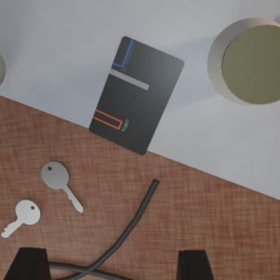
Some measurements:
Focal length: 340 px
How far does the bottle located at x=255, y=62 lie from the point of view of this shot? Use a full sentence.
The camera is separated from the bottle located at x=255, y=62 by 0.130 m.
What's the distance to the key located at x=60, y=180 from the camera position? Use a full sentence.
From the viewpoint of this photo, the key located at x=60, y=180 is 0.310 m away.
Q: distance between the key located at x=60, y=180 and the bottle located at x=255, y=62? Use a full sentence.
The straight-line distance between the key located at x=60, y=180 and the bottle located at x=255, y=62 is 0.225 m.
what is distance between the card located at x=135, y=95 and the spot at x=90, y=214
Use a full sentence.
The direct distance between the card located at x=135, y=95 and the spot at x=90, y=214 works out to 0.121 m.
